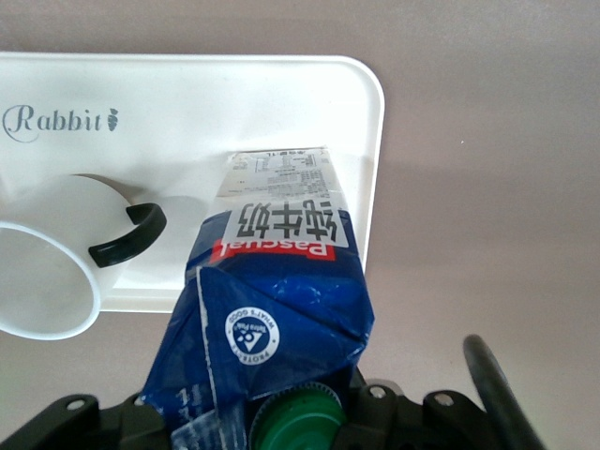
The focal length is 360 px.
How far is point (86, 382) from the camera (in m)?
0.410
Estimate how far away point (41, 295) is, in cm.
26.1
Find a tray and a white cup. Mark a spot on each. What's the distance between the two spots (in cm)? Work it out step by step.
Tray: pixel (153, 126), depth ≈ 26.2 cm
White cup: pixel (67, 233), depth ≈ 22.0 cm
Difference in the image plane ≈ 8.5 cm
Depth difference = 26.2 - 22.0 = 4.2 cm
Distance = √(difference in the image plane² + depth difference²) = √(8.5² + 4.2²) = 9.5 cm
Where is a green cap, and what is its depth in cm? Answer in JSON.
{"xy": [303, 417], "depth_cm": 9.8}
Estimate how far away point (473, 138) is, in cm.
27.0
